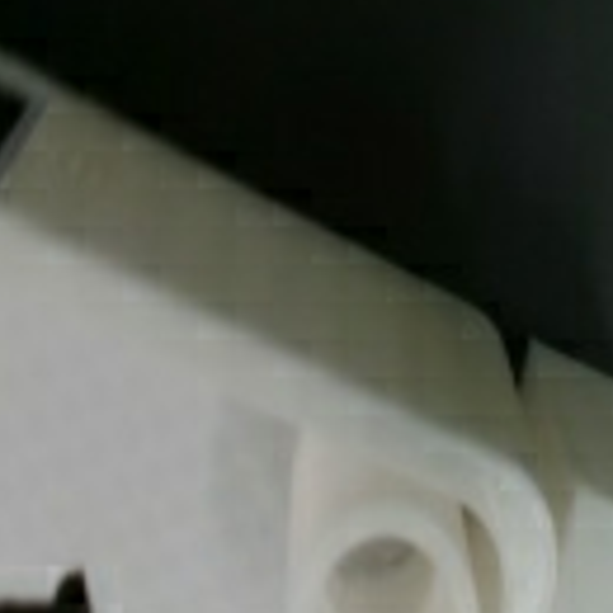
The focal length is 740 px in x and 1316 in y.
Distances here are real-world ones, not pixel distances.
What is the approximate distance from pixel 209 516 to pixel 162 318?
4.9 cm

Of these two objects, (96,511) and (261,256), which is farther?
(96,511)

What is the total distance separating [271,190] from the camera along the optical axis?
136 mm

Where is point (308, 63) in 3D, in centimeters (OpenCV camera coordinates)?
(0.0, -2.4, 13.2)

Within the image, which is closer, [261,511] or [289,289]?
[289,289]

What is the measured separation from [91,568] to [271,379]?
63mm

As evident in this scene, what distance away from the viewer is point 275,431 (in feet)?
0.491

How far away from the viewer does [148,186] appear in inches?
4.89

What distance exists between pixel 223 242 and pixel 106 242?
0.064 feet

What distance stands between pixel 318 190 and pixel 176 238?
0.029m

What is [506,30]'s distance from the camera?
0.426 feet

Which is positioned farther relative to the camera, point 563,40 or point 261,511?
point 261,511

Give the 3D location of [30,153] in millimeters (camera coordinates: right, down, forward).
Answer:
(-42, -13, 118)

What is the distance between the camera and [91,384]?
0.481 ft

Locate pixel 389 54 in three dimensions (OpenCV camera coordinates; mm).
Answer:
(15, -25, 131)

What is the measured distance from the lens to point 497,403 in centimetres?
12.5

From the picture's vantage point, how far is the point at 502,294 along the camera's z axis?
14.2 cm

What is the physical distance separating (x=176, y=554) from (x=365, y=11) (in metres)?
0.074

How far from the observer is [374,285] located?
13.3 cm

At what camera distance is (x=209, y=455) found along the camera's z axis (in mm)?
151

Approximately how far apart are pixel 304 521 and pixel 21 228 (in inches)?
2.02
